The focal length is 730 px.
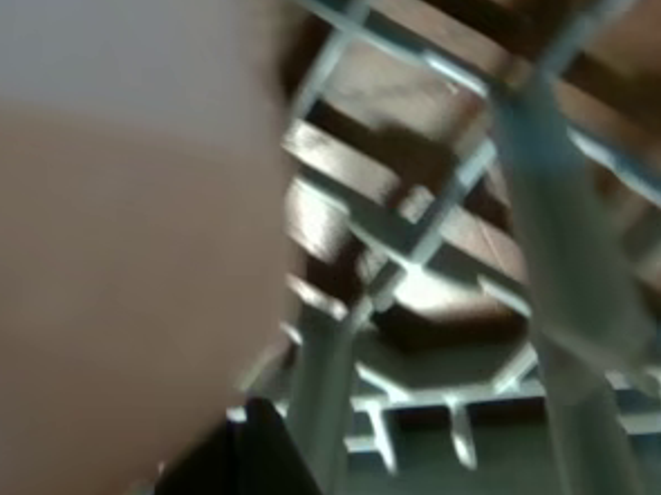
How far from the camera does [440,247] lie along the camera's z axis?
0.556 ft

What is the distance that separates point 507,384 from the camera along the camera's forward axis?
0.609 ft

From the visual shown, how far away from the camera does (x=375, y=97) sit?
16.4 centimetres

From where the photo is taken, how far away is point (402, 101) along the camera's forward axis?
0.538 feet

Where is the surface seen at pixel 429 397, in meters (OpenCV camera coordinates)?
(0.024, 0.037, 0.190)

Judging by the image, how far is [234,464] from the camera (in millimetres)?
78

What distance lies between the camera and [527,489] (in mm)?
192

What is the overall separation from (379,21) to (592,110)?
4.8cm

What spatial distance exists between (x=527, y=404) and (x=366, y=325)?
0.150 feet

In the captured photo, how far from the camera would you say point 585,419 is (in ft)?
0.455

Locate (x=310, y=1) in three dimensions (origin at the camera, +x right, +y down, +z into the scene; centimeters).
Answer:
(-0.4, -5.1, 14.9)

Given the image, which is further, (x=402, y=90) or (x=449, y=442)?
(x=449, y=442)

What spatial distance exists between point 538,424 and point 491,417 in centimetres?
1.1

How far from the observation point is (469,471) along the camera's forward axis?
0.198 metres

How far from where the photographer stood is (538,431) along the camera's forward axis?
198mm

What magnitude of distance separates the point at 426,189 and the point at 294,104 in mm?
37

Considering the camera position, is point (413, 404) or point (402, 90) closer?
point (402, 90)

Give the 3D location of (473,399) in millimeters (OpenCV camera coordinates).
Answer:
(35, 38, 192)

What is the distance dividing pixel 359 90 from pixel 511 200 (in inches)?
2.21
